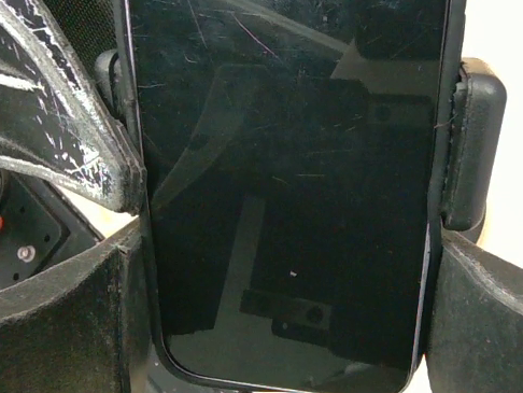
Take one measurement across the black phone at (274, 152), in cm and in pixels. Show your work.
Physical span ~ 6.9 cm
Edges: (143, 152), (444, 152)
Span in pixels = 444 - 143 = 301 px
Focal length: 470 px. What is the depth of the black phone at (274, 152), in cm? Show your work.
Depth = focal length * physical span / span in pixels = 470 * 6.9 / 301 = 10.8 cm
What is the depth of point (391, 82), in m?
0.101
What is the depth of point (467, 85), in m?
0.100
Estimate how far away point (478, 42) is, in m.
0.336
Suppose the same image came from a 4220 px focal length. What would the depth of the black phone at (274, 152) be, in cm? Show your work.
Depth = focal length * physical span / span in pixels = 4220 * 6.9 / 301 = 96.7 cm
